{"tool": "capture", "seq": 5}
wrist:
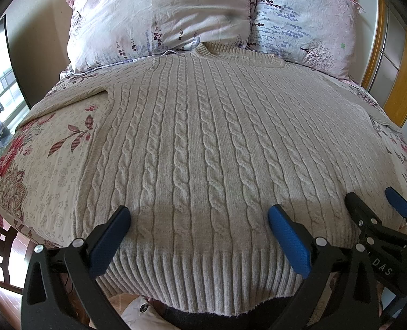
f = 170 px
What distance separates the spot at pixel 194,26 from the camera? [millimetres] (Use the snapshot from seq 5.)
289 millimetres

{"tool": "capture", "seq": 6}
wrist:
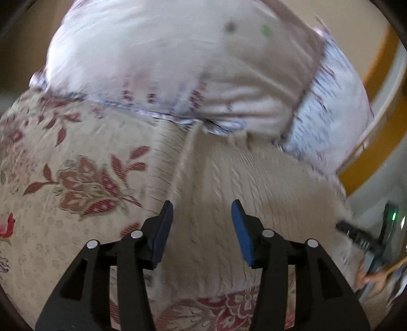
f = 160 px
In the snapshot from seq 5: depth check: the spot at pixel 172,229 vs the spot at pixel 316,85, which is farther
the spot at pixel 316,85

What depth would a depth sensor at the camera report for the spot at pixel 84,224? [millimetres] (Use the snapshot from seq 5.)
94 millimetres

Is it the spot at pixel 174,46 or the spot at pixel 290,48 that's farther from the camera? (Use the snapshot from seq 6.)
the spot at pixel 290,48

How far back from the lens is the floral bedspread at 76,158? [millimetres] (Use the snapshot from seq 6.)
139 millimetres

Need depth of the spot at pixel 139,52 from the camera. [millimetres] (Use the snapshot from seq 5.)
321 millimetres

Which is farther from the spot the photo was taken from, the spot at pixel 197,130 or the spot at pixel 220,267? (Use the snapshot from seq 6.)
the spot at pixel 197,130

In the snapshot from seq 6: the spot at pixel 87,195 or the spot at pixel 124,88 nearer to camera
the spot at pixel 87,195

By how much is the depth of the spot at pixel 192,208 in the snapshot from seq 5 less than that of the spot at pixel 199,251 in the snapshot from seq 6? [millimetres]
25 millimetres

